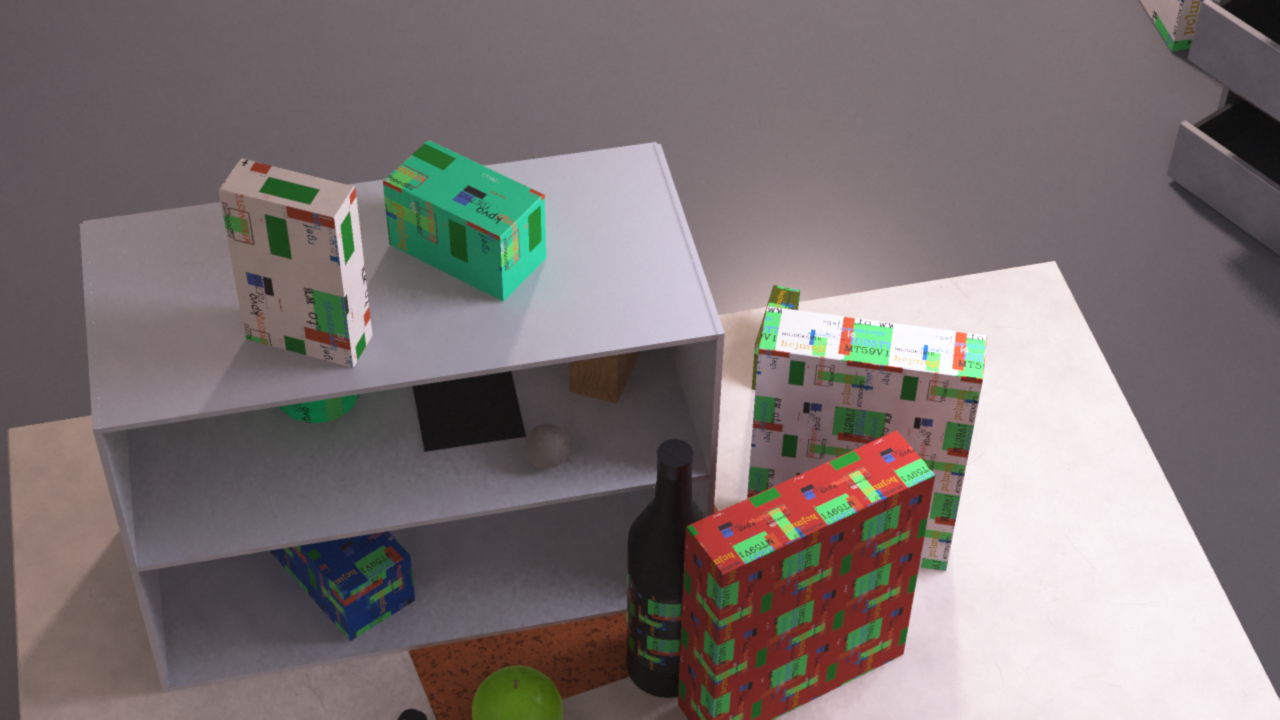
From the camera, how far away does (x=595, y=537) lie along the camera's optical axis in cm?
207.7

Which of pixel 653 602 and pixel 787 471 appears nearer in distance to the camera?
pixel 653 602

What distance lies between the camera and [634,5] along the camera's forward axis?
11.998 feet

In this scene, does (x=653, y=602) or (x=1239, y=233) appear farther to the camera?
(x=1239, y=233)

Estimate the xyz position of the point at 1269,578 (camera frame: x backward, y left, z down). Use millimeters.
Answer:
(-2852, -834, 289)

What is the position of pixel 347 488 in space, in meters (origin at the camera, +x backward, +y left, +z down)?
(-1.883, 0.256, 0.112)

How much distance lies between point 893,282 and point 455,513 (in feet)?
4.841

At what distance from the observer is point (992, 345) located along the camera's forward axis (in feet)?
7.427

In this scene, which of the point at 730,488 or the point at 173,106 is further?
the point at 173,106

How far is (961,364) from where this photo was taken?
1.870 m

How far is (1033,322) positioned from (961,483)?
0.378 m

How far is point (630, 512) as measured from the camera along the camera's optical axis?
6.884 ft

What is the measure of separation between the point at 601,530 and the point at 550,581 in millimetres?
78

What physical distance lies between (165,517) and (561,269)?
0.406 m

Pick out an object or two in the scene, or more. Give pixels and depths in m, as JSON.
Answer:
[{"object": "tile", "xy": [468, 411], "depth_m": 1.942}, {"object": "bottle", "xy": [660, 574], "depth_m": 1.826}]

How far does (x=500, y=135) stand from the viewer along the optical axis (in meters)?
3.429

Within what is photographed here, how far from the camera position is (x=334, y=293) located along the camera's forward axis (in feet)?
5.497

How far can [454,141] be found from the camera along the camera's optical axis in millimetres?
3418
